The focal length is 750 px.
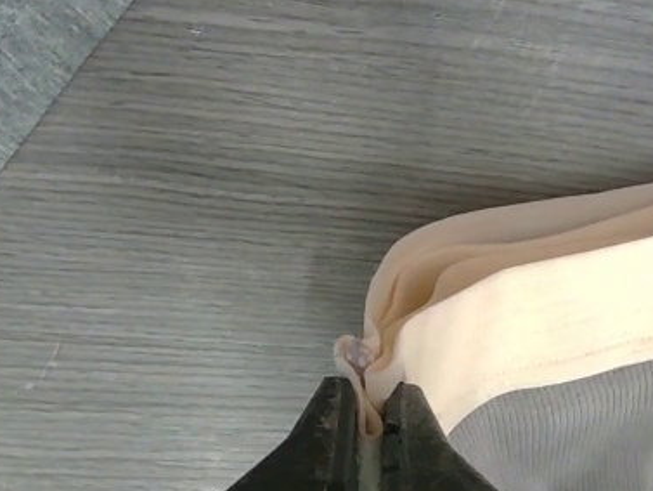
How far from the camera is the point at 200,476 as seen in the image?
20.8 centimetres

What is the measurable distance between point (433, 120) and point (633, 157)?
52 mm

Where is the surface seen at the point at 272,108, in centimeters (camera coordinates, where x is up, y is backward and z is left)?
(2.9, -16.6, 1.1)

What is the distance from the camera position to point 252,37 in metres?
0.159

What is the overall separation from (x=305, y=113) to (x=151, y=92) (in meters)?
0.033

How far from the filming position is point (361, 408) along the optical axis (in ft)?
0.401

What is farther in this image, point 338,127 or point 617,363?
point 617,363

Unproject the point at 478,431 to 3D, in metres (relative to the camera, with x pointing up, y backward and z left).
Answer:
(-0.052, -0.204, -0.043)

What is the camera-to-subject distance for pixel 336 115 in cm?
16.8

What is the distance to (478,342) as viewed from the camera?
6.99 inches

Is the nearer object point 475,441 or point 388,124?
point 388,124

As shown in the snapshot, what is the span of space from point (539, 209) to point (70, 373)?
122 millimetres

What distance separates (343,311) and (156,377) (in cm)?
5.1

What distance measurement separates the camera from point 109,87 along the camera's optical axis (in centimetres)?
16.0

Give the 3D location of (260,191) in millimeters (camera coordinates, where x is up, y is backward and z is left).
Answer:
(12, -174, 15)

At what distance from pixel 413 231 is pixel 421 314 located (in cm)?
2.8

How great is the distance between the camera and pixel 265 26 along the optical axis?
159 millimetres

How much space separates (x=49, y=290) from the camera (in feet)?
0.585

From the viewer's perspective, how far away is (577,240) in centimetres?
17.9

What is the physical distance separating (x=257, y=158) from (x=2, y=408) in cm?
9.2

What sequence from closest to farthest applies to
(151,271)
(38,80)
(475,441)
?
(38,80) → (151,271) → (475,441)

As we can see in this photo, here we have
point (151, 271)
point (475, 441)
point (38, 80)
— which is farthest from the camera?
point (475, 441)
